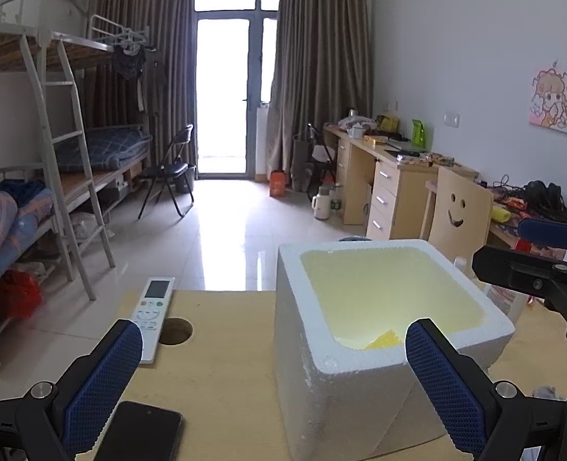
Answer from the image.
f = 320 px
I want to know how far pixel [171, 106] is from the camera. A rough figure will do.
3.2 metres.
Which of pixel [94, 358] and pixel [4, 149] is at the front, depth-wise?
Pixel [94, 358].
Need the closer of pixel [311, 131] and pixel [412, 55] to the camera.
Pixel [412, 55].
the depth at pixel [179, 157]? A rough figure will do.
3.1 metres.
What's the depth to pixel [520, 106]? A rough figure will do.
1.2 metres.
